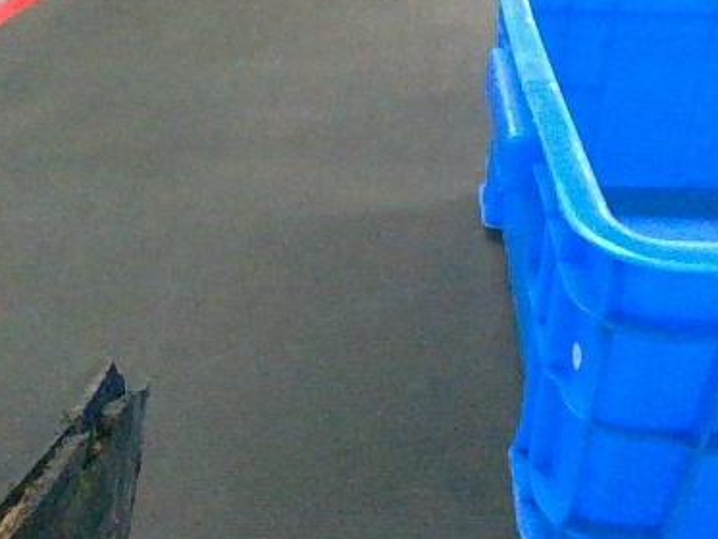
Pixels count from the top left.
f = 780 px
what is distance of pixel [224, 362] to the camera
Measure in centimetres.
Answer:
The depth is 43.1 cm.
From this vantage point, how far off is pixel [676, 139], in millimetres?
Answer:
Its depth is about 530 mm.
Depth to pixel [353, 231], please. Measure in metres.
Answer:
It's roughly 0.539 m from the lens.
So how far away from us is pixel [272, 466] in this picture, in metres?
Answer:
0.372 m or so.
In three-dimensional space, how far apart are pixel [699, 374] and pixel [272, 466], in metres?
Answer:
Somewhere around 0.205 m.
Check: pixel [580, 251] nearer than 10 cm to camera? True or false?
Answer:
False
